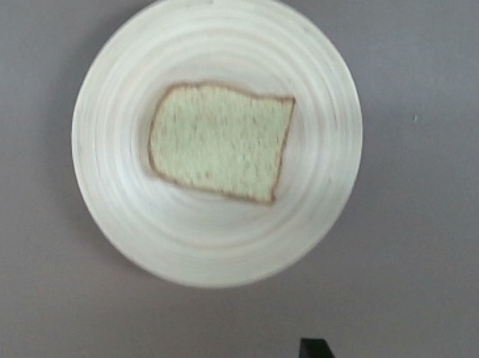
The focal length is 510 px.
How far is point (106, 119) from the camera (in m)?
0.503
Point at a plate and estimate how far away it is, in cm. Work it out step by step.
Location: (236, 38)
Endpoints: (72, 137), (361, 137)
Apparent span = 361 - 72 = 289 px
Physical span ≈ 30.3 cm
Depth = focal length × physical span / apparent span = 510 × 30.3 / 289 = 53.5 cm
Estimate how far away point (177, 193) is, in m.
0.540
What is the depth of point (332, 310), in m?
0.614
